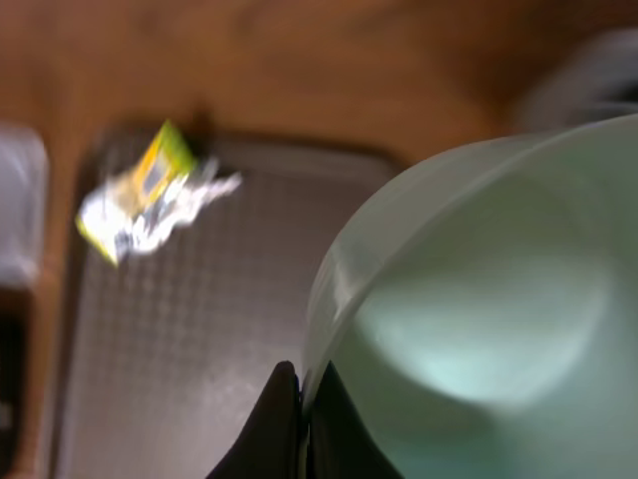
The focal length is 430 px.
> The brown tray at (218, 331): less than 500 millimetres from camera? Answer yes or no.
yes
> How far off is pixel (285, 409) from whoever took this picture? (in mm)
70 millimetres
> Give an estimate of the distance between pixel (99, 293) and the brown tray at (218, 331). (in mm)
122 millimetres
